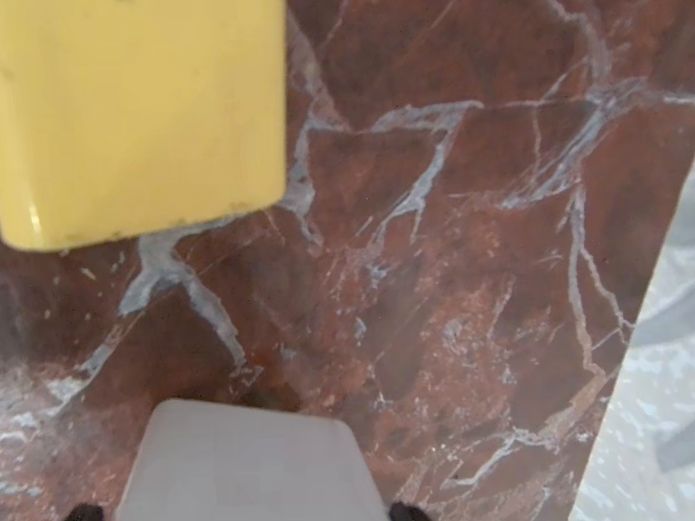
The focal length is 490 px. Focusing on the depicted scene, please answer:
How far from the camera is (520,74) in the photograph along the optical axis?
4.88 inches

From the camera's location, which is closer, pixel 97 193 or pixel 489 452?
pixel 97 193

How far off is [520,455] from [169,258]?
172 mm

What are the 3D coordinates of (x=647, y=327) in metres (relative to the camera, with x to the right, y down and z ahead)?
(0.149, 0.032, 0.292)

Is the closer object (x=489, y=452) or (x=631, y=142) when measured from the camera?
(x=631, y=142)

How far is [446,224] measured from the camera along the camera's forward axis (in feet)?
0.438

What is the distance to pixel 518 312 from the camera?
0.167 m

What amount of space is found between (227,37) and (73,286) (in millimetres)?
57

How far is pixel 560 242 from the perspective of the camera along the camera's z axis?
161 millimetres

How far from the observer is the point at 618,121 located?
0.150 meters

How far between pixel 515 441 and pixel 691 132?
11.4cm

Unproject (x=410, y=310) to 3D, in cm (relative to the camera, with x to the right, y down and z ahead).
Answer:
(1.5, 1.3, 14.1)

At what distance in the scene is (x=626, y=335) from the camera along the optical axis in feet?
0.685

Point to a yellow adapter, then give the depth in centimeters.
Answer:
[107,37], 5.0 centimeters

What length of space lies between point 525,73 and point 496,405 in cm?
11.0

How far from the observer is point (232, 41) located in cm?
5.8

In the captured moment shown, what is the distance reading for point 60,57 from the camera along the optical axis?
0.159 feet

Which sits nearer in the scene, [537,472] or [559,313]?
[559,313]
